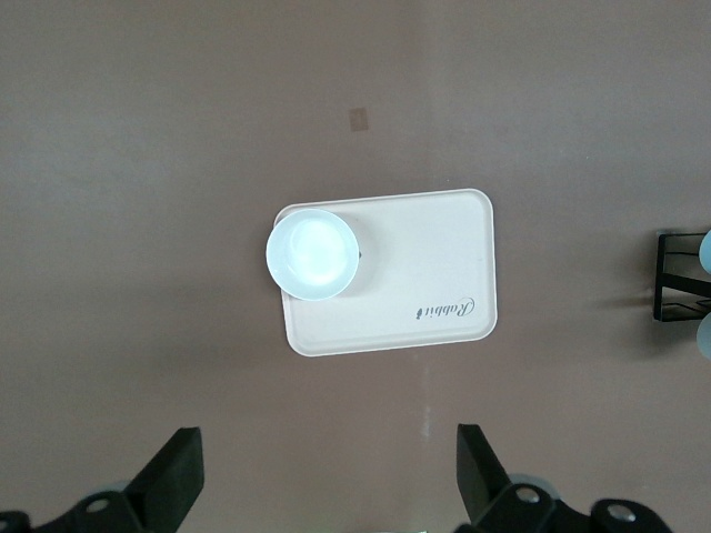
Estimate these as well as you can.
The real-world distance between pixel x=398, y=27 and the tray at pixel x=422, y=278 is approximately 13.3 inches.
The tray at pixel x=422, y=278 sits 24.3 inches from the camera.
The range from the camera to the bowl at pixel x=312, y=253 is 23.2 inches.
